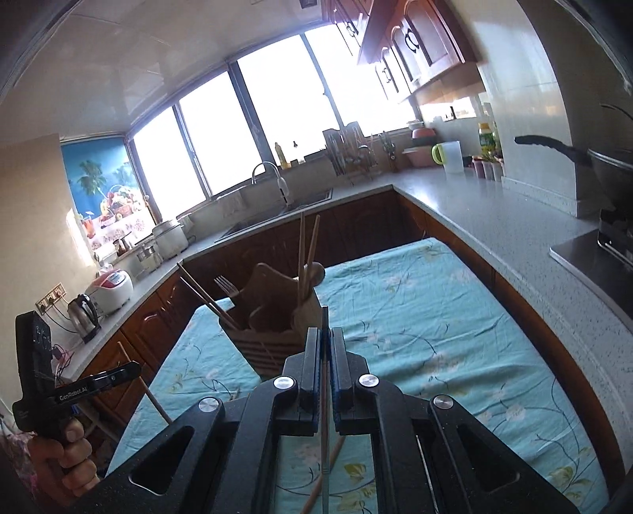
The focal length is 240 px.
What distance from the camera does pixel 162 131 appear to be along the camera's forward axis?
168.4cm

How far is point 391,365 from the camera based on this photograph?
0.324 meters

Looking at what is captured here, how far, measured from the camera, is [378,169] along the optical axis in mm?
1510

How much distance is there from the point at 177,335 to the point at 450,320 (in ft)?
4.653

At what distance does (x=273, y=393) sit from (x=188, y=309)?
158.5 cm

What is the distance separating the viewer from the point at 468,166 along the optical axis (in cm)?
105.0

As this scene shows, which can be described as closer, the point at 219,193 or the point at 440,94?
the point at 440,94

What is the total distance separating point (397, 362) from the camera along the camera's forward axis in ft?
1.057

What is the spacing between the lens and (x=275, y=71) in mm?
1478

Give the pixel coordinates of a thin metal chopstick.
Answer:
[325, 395]

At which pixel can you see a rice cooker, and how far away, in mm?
(113, 291), 950 mm

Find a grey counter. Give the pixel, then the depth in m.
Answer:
(495, 222), 0.463 m

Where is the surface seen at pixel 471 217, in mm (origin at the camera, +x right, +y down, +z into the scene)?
(383, -138, 526)

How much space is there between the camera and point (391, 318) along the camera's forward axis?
413mm

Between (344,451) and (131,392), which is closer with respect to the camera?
(344,451)

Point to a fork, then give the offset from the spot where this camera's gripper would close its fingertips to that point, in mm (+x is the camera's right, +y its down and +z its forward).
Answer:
(226, 285), offset (-158, -14, 250)

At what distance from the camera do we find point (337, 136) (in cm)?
140.5

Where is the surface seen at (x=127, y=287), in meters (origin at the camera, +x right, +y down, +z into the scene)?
(-1.113, 0.091, 1.067)

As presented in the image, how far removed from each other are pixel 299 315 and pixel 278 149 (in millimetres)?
1651

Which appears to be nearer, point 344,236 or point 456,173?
point 456,173

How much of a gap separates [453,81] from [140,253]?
2.284 m
